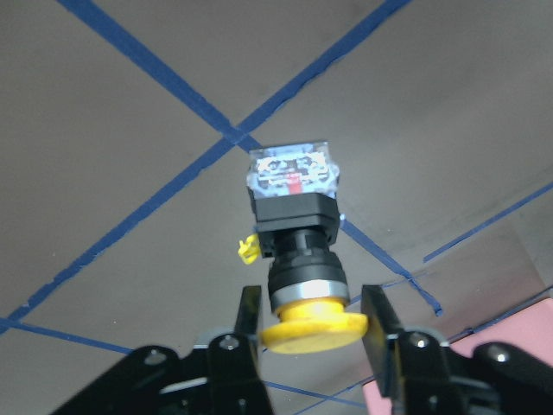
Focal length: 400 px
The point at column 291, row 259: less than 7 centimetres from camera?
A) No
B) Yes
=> A
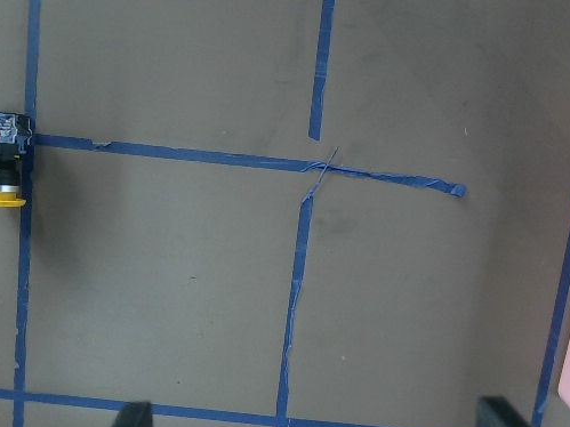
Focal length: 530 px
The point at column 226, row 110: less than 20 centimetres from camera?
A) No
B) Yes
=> A
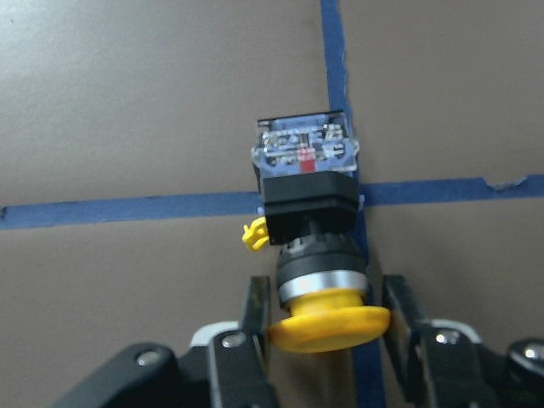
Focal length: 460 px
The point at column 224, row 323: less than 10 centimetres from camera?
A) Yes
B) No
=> B
